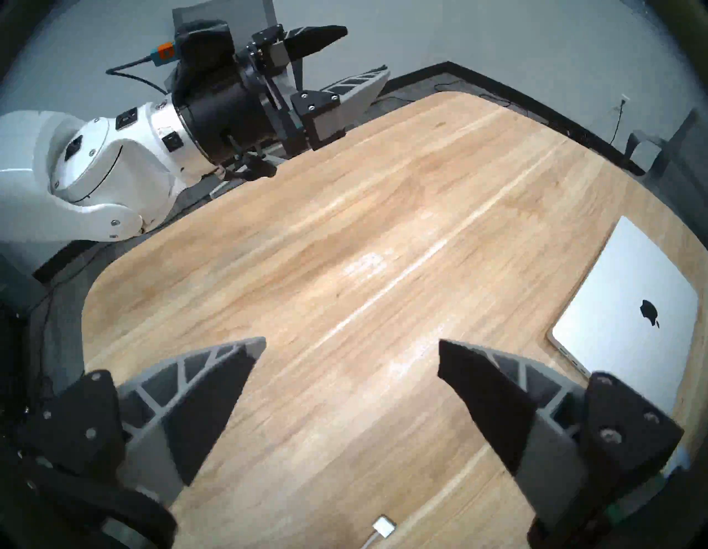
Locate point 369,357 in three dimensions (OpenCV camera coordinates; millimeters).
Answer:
(21, 99, 295)

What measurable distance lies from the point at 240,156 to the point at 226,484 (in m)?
0.307

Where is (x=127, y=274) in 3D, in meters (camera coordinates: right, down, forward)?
(-0.336, 0.010, 0.364)

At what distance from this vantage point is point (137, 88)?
3.414ft

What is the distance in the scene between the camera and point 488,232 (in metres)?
0.383

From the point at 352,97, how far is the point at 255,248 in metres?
0.253

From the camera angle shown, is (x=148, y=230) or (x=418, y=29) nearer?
(x=148, y=230)

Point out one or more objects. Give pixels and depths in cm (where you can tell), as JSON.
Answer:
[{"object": "MacBook", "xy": [628, 318]}, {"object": "port", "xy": [563, 349], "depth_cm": 27.6}]

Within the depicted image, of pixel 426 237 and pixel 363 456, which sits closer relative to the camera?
pixel 363 456

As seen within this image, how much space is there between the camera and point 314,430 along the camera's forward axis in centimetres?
25.6

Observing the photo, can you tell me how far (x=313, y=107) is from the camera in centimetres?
18.7

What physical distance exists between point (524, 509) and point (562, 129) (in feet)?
8.429

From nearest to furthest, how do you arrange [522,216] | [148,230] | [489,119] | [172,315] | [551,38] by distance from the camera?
1. [148,230]
2. [172,315]
3. [522,216]
4. [489,119]
5. [551,38]

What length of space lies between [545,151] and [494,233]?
28.7cm

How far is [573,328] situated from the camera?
28.3 cm

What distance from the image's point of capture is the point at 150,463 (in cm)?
4.9

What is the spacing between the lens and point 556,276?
340 millimetres

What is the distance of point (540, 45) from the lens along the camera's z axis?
1.538m
